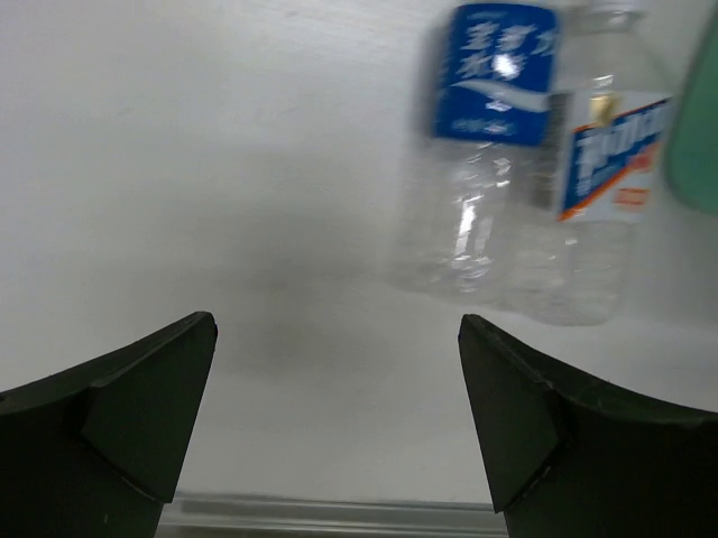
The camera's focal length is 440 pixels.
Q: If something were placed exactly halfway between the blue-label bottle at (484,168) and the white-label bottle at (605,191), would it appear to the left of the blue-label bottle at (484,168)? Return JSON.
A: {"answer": "no"}
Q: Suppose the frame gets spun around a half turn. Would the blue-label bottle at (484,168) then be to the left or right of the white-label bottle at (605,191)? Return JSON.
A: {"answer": "right"}
